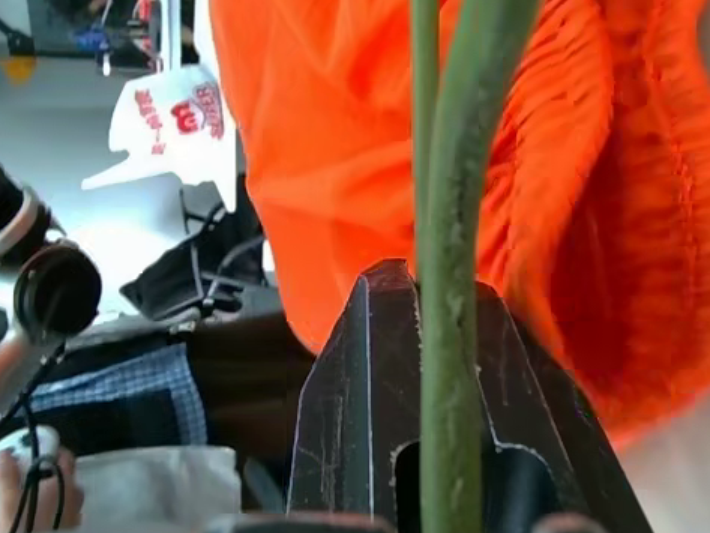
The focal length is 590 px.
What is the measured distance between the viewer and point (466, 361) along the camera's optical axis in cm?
6.1

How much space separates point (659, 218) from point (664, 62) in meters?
0.03

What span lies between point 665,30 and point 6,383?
0.39m

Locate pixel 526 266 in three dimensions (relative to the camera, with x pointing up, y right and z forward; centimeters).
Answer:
(0.0, 2.7, 9.1)

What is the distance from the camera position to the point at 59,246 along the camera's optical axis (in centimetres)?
38.9

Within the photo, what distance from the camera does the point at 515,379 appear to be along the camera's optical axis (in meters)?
0.06

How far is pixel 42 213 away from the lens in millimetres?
398

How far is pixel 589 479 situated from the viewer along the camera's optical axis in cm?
5.7

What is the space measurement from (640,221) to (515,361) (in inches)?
1.84

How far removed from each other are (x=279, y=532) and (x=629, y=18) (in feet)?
0.33

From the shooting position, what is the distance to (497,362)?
6.6cm

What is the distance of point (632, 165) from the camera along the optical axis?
97mm

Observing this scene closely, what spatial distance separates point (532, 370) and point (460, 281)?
0.044ft

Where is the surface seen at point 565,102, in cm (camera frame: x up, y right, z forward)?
(2.9, 3.8, 10.3)

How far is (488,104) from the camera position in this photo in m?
0.07

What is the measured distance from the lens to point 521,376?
6.4cm

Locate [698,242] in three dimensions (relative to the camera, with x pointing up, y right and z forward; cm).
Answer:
(0.4, 5.7, 9.5)

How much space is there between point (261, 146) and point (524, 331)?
0.545 ft
